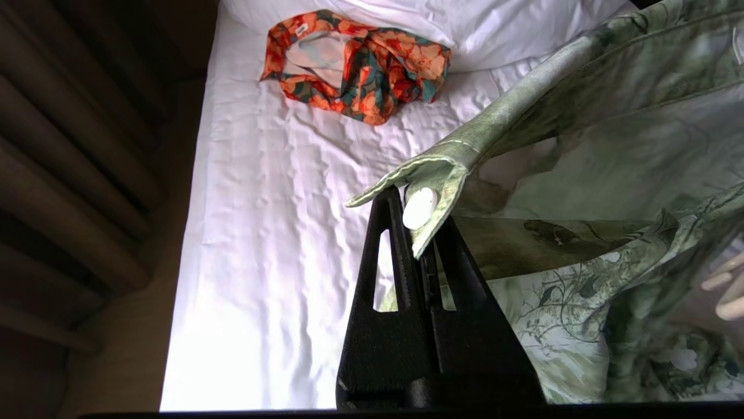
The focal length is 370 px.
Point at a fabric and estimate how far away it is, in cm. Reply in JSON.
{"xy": [373, 68], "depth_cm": 78.9}
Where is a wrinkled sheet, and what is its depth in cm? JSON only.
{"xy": [288, 156], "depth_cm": 78.8}
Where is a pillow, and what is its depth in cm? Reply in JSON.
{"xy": [497, 32], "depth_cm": 82.8}
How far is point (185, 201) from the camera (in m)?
1.503
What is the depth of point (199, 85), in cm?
189.8
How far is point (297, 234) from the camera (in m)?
0.681
